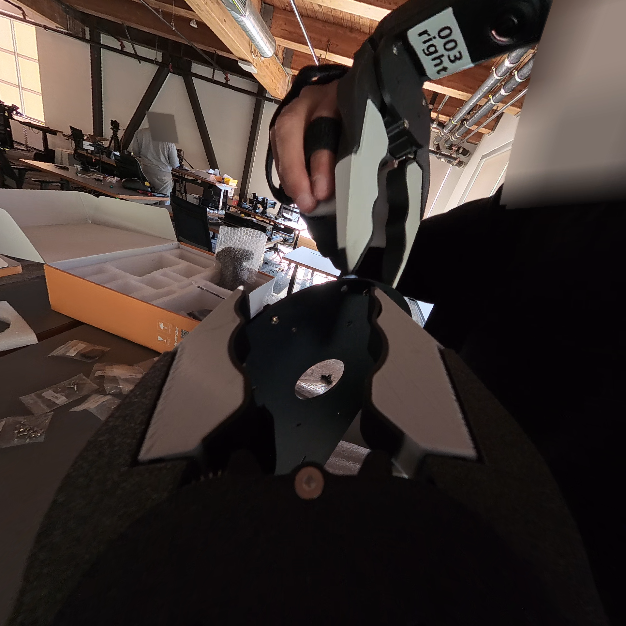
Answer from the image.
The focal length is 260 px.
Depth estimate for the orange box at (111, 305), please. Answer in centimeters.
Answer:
The camera is 43.0 cm from the orange box at (111, 305).
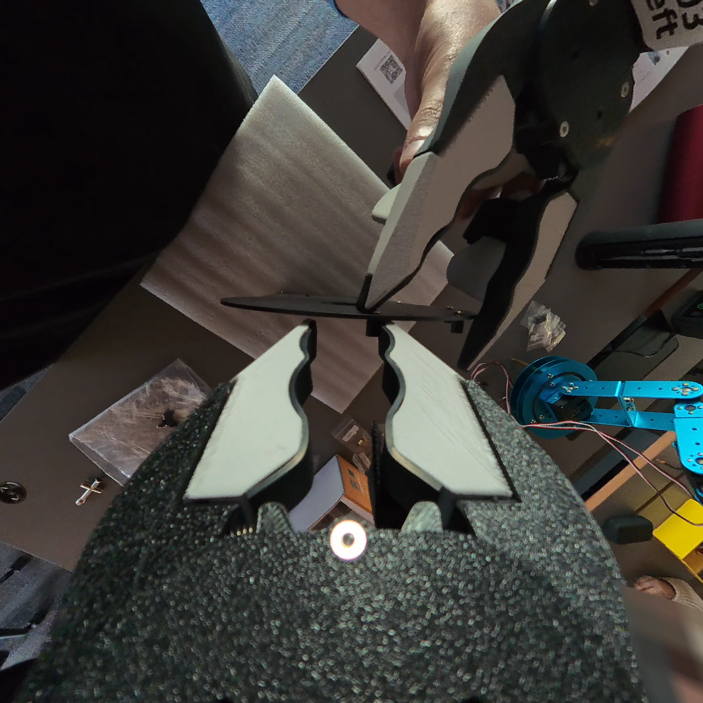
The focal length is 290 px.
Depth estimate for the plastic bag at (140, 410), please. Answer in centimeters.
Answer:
The camera is 39.5 cm from the plastic bag at (140, 410).
